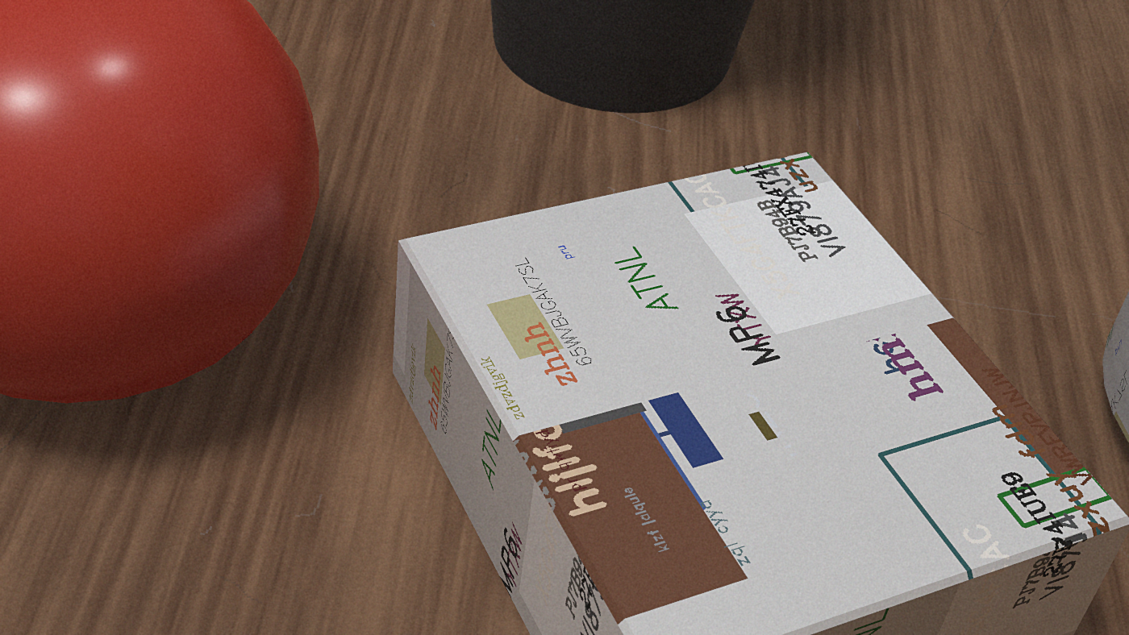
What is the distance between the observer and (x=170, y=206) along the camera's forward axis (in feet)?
0.681

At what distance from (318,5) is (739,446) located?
0.524 ft

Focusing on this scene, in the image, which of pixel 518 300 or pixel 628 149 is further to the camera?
pixel 628 149

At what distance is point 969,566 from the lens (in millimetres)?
201

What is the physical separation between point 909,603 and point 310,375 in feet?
0.336

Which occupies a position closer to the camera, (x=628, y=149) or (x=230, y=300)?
(x=230, y=300)

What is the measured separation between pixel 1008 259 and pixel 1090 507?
0.090m

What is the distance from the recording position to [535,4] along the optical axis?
0.300 m

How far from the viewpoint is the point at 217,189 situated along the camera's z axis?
0.694ft

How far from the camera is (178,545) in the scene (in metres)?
0.226

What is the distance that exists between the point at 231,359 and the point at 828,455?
3.83 inches

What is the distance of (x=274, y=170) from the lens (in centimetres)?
22.0

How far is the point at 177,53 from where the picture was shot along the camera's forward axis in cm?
21.1

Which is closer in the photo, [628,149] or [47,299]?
[47,299]

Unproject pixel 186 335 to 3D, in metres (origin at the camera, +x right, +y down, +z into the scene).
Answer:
(-0.051, 0.002, 0.219)

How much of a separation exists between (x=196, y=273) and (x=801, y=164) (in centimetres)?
9.9

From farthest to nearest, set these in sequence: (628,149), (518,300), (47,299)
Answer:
(628,149) > (518,300) > (47,299)

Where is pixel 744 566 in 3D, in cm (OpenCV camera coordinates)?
(2.2, 3.0, 19.7)

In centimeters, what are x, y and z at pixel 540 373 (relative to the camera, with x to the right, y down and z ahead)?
(-0.3, 0.8, 21.8)

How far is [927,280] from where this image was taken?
285mm

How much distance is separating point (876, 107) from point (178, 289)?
0.534ft

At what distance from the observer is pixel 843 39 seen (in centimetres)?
34.0

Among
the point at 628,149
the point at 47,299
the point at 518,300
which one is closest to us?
the point at 47,299
